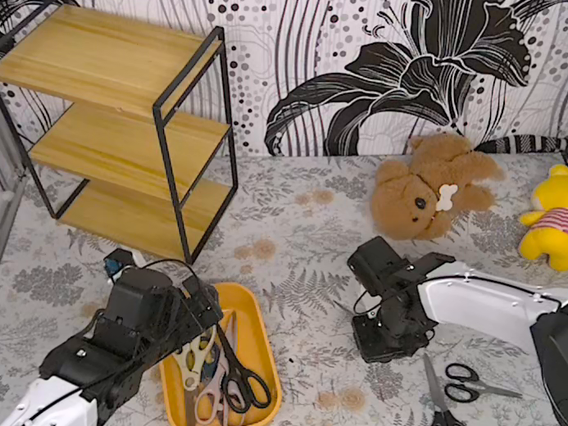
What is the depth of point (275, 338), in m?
0.98
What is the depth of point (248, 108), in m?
1.19
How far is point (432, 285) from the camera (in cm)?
68.4
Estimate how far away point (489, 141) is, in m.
1.25
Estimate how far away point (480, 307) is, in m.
0.62
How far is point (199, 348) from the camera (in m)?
0.94
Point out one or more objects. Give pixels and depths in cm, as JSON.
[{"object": "brown teddy bear", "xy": [416, 198], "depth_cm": 103.5}, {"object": "wooden three-tier shelf", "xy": [115, 114], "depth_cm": 81.7}]
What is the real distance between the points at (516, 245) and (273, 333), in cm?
47.4
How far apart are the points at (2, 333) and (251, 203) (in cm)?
49.4
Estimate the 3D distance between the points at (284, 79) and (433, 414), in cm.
64.2
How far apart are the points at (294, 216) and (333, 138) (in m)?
0.21
